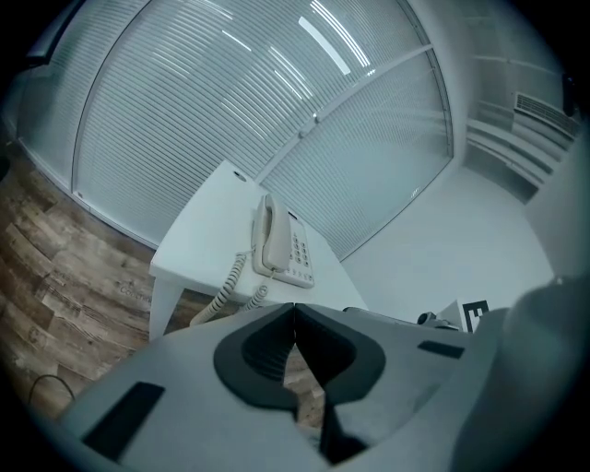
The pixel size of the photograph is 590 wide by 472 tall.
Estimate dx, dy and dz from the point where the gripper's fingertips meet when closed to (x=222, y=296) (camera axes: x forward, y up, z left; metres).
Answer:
(0.045, -0.023, 0.100)

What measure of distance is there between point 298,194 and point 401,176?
2.760 ft

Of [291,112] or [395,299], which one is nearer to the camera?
[291,112]

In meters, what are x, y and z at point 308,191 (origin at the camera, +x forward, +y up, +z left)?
(0.788, 0.258, -0.072)

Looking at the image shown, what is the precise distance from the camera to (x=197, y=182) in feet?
1.880

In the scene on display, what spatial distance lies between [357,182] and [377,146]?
0.878 feet

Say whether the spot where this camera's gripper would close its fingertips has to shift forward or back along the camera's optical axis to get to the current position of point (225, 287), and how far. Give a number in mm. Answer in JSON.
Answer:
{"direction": "forward", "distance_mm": 52}

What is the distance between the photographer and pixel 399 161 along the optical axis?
31.36 inches

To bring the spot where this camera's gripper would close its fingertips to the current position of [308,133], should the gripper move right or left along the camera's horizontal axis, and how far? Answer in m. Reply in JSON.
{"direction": "right", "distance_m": 0.051}

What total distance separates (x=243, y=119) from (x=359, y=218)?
989mm

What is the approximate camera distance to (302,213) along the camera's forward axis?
2.866ft

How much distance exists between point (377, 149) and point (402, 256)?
0.873m

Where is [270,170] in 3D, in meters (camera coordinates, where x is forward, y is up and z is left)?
(0.631, 0.316, 0.123)

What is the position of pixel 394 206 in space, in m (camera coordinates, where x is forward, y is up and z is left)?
(1.063, 0.258, -0.860)

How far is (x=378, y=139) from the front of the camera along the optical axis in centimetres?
67.0

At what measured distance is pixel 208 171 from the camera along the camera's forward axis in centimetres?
56.1

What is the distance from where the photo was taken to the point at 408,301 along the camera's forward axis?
0.857 meters

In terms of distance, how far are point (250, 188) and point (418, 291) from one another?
133.7cm

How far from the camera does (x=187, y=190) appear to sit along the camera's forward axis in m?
0.573

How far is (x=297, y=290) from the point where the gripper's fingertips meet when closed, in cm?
18.6

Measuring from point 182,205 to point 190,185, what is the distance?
0.403ft

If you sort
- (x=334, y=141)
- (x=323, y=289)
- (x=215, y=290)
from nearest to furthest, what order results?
1. (x=215, y=290)
2. (x=323, y=289)
3. (x=334, y=141)

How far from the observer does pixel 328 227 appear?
1007mm

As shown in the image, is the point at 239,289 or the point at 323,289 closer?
the point at 239,289

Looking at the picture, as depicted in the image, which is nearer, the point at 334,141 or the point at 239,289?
the point at 239,289

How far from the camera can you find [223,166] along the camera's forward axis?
0.468 m

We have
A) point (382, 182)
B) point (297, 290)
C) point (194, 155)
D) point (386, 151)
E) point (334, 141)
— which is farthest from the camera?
point (382, 182)
